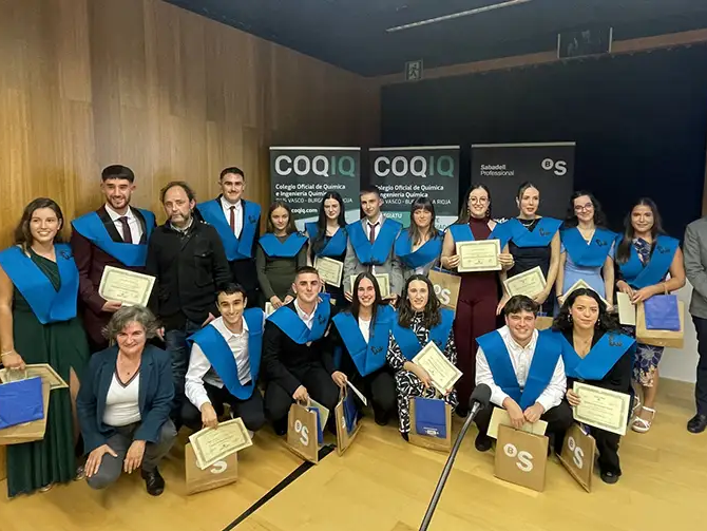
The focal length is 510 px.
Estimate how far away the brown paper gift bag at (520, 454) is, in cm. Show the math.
Edges: (494, 449), (546, 464)
Real size ≈ 26.2 cm
Apparent size = √((546 − 494)² + (464 − 449)²) = 54 px
Distance = focal length × real size ÷ apparent size = 510 × 26.2 ÷ 54 = 247.4 cm
